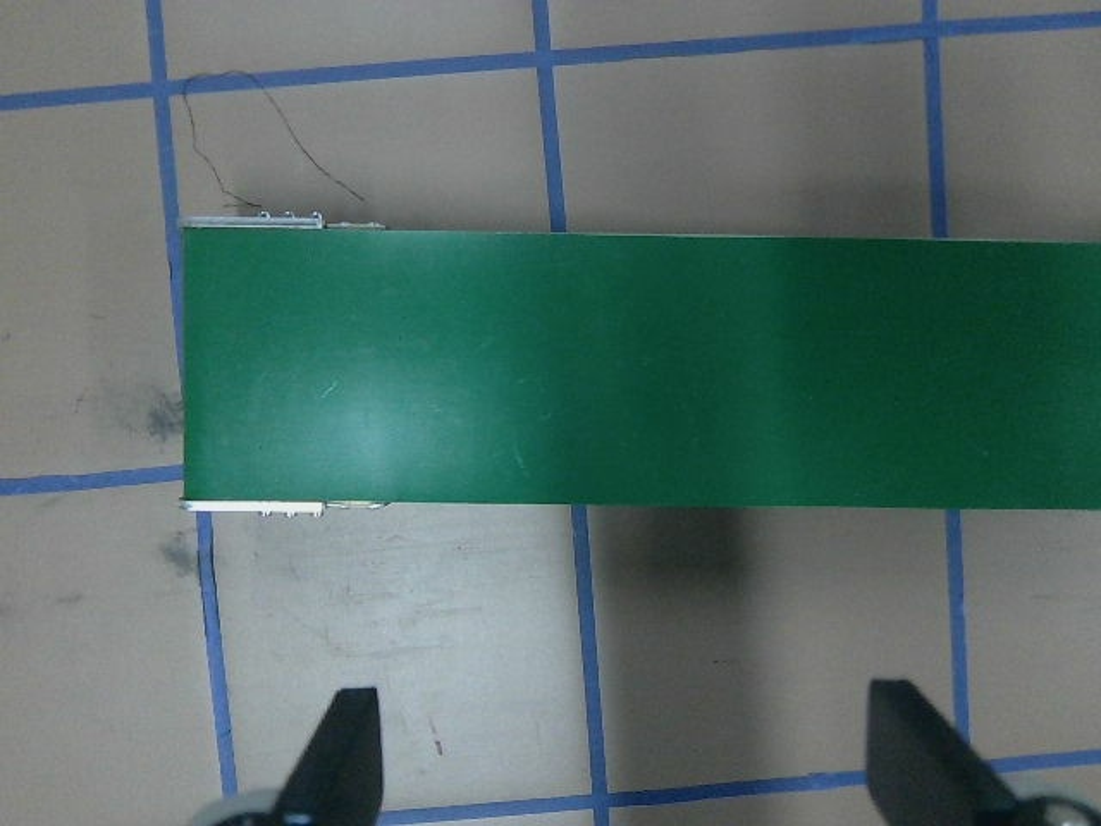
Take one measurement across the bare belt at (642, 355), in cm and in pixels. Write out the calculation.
Real size ≈ 15.0 cm
Edges: (641, 505), (643, 237)
Size in pixels = √((643 − 641)² + (505 − 237)²) = 268 px
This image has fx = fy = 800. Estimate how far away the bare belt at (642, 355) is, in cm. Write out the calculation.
Distance from the camera = focal length × real size / size in pixels = 800 × 15.0 / 268 = 44.8 cm
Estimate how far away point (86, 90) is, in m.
0.502
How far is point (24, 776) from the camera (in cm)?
52.2
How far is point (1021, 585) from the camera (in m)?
0.523
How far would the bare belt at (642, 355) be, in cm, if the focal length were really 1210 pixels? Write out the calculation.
Distance from the camera = focal length × real size / size in pixels = 1210 × 15.0 / 268 = 67.7 cm
